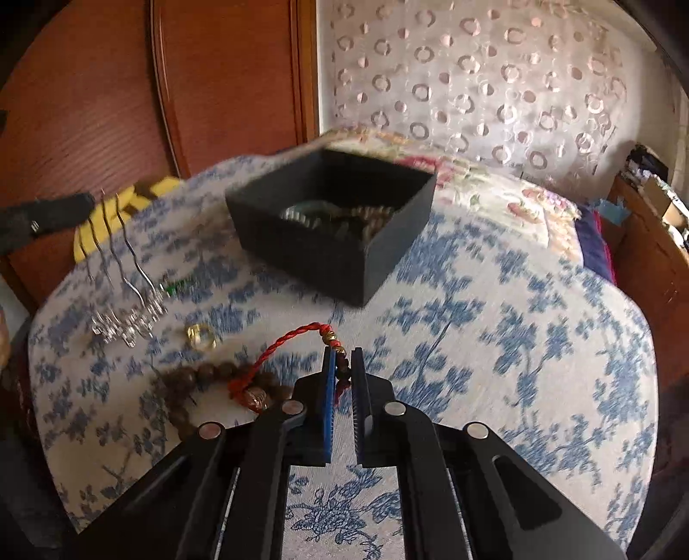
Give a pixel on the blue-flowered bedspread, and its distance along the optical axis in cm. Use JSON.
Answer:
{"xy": [495, 345], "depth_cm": 15.7}

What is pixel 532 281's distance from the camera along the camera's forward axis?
194mm

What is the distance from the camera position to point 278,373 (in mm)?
151

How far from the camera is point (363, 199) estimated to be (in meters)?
0.25

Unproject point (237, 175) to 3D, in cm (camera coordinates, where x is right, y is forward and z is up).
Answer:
(-15.9, 35.1, 17.4)

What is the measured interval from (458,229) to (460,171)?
99.4 cm

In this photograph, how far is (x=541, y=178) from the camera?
1.41 metres

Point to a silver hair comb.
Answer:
[131,325]

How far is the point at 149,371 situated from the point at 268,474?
0.510ft

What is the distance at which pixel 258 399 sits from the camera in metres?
0.13

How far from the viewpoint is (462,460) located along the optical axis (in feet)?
0.20

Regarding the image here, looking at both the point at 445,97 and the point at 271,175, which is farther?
the point at 445,97

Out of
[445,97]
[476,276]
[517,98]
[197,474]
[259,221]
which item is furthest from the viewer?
[445,97]

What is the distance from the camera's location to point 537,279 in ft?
0.64

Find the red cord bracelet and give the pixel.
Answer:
[297, 340]

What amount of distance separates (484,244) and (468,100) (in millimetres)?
1869

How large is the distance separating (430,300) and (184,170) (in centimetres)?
97.0

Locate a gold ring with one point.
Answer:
(200,336)

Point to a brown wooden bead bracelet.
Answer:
(203, 379)

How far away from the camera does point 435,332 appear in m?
0.17

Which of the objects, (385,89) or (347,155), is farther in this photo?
(385,89)

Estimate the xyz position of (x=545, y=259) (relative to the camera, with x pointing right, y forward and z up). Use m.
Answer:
(0.207, 0.212, 0.031)
